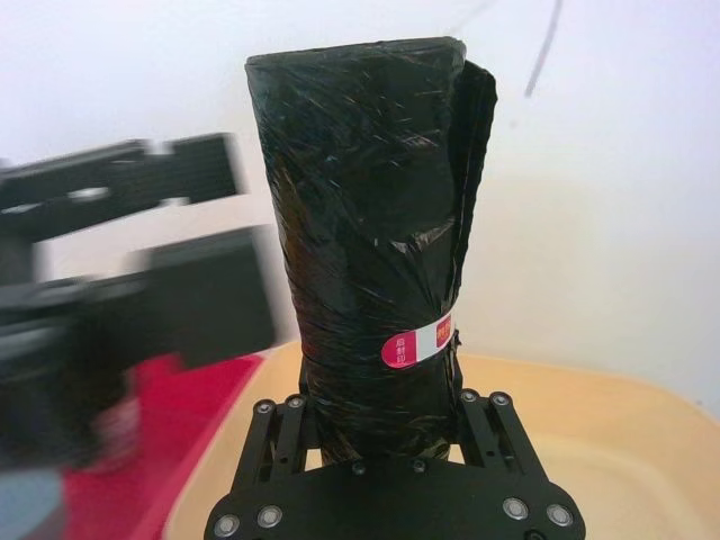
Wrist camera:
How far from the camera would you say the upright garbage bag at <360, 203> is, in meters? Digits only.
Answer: 0.090
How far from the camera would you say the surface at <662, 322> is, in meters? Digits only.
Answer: 0.405
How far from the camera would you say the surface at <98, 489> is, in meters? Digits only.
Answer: 0.314
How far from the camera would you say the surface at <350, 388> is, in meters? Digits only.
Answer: 0.122
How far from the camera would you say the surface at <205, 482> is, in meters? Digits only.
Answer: 0.250
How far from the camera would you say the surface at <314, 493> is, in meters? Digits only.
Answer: 0.107
